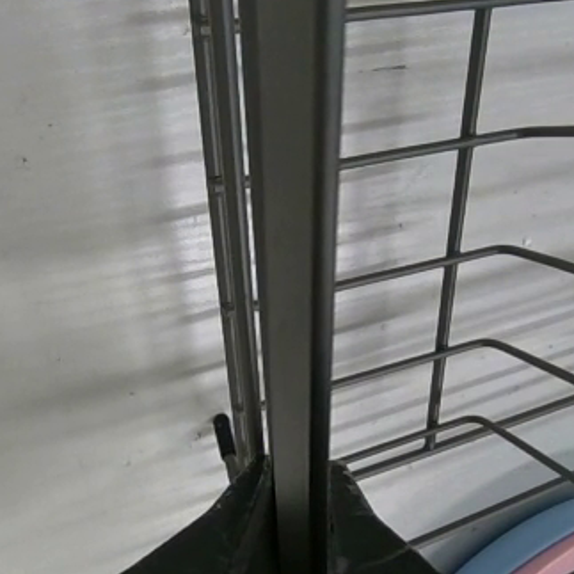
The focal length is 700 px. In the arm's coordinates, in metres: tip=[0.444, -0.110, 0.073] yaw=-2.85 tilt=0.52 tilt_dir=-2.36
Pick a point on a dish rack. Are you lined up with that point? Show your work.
Dish rack: pixel (290, 25)
Where the gripper would land: (164, 280)
Gap right in the image ≈ -0.017 m, after correcting for the viewing angle (in raw pixels, the point is right of the landing spot)
Gap up in the image ≈ 0.093 m
Image right, in the arm's axes = (cos(yaw), sin(yaw)) = (cos(-2.85), sin(-2.85)) = (-0.958, -0.287)
Image up, in the arm's axes = (-sin(yaw), cos(yaw)) = (0.287, -0.958)
Move = gap right × image right + gap up × image up = -0.017 × (-0.958, -0.287) + 0.093 × (0.287, -0.958) = (0.043, -0.084) m
Target = tip + move = (0.444, -0.110) + (0.043, -0.084) = (0.487, -0.194) m
Distance to move = √(0.043² + (-0.084)²) = 0.094 m
Lined up (within 0.02 m)? 0.094 ≥ 0.02, so no
